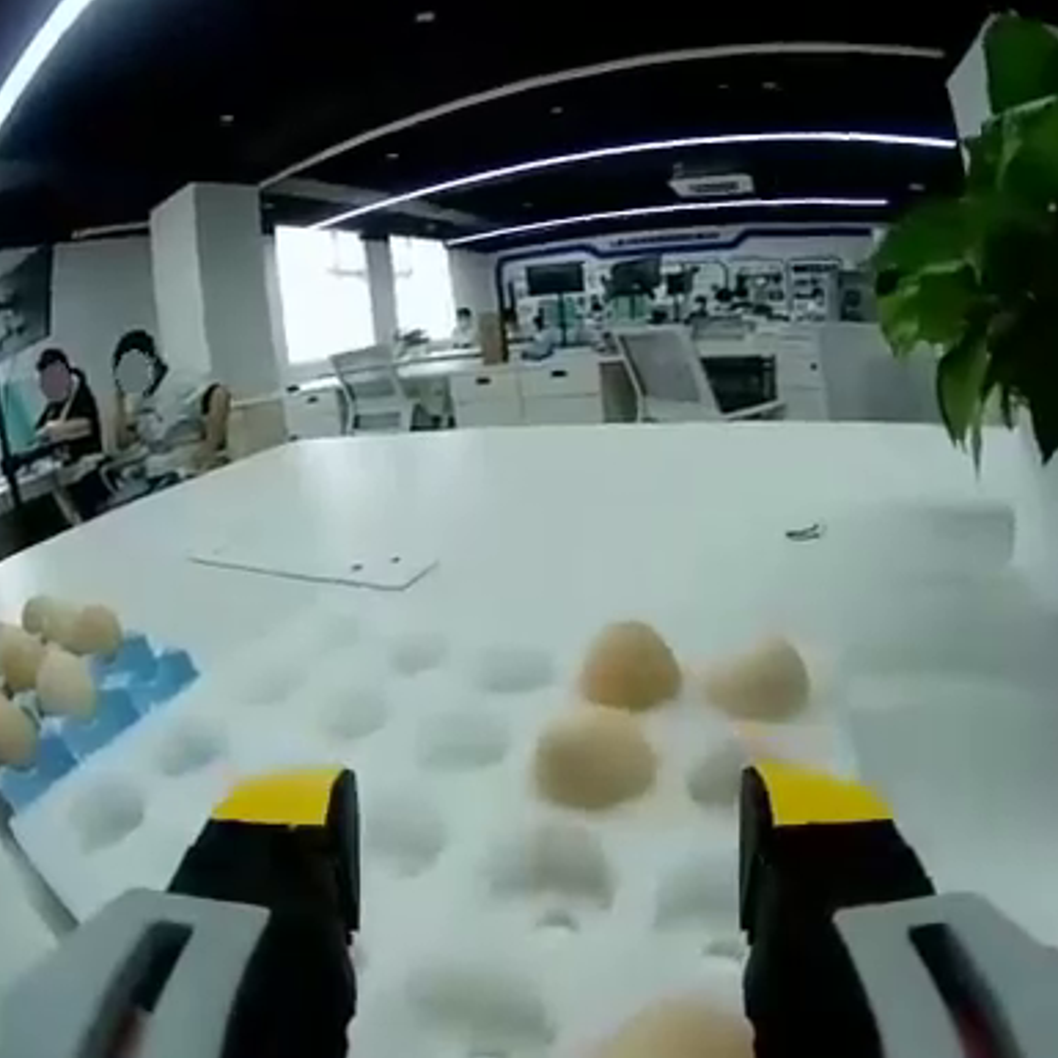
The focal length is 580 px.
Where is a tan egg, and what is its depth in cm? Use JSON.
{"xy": [630, 674], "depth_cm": 21.5}
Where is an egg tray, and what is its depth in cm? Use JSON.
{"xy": [526, 921], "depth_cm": 12.8}
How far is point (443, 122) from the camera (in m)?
3.643
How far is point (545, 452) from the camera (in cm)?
78.7
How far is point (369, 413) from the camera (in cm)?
307.8
